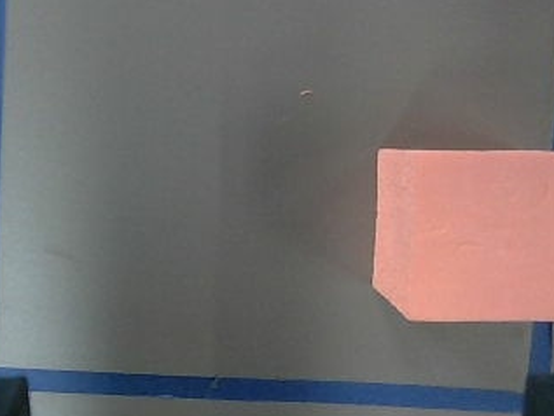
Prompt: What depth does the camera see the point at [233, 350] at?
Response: Estimated at 14 in.

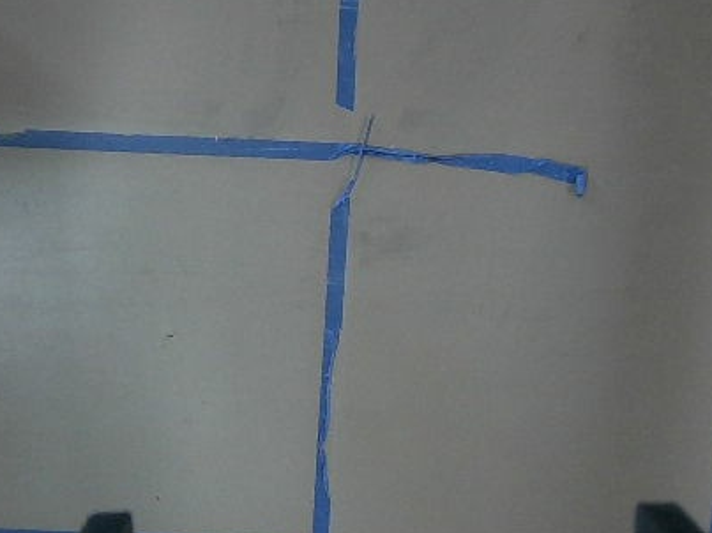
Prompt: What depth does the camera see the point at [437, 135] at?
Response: Estimated at 18 in.

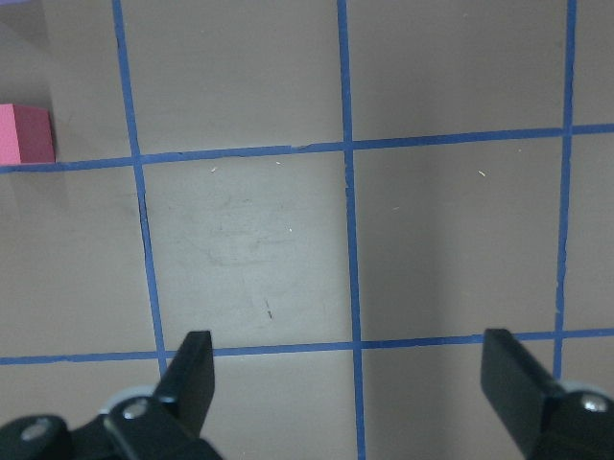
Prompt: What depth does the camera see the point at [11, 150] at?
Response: Estimated at 18 in.

